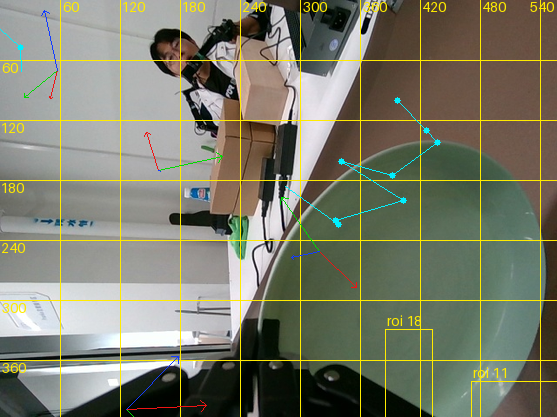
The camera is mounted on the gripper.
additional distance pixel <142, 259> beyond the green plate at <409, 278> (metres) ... 2.14
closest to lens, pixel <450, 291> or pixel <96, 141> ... pixel <450, 291>
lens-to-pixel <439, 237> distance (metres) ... 0.18
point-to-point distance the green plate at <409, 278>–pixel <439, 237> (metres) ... 0.03
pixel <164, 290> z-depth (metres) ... 2.29
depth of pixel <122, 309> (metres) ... 2.32
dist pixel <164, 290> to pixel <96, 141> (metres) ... 1.07
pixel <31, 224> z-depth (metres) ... 2.16
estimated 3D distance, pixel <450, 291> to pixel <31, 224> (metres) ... 2.61
